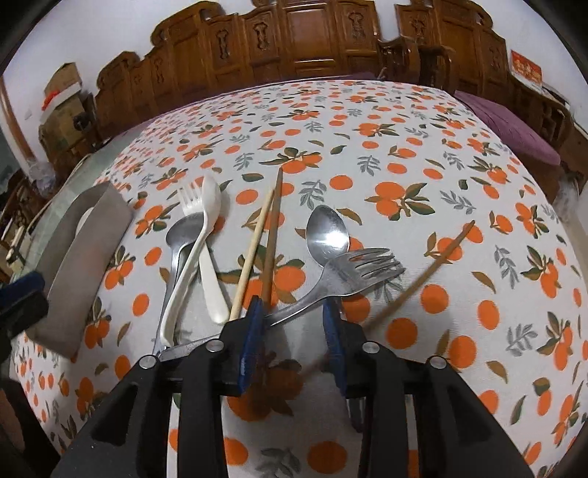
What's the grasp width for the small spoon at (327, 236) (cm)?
Somewhere near 2.9 cm.
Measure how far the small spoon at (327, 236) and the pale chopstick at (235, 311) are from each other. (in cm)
Just about 7.7 cm.
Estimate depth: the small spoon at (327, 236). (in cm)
Depth: 14.9 cm.
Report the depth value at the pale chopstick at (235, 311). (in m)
0.137 m.
